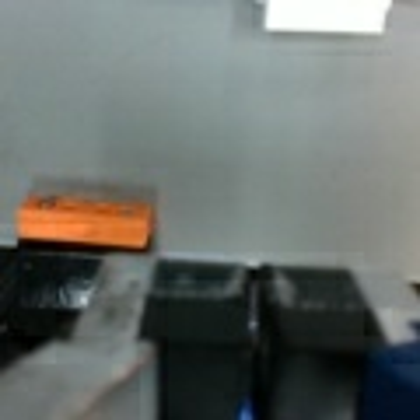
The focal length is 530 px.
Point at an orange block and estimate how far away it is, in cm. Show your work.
Pixel: (57, 218)
Edge pixels: (18, 215), (151, 227)
Size in pixels = sqrt((151 - 18)^2 + (227 - 215)^2) = 134 px
True size: about 5.8 cm
Distance = focal length * true size / size in pixels = 530 * 5.8 / 134 = 22.9 cm
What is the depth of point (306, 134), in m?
0.23
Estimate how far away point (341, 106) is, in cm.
22.5
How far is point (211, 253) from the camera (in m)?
0.26
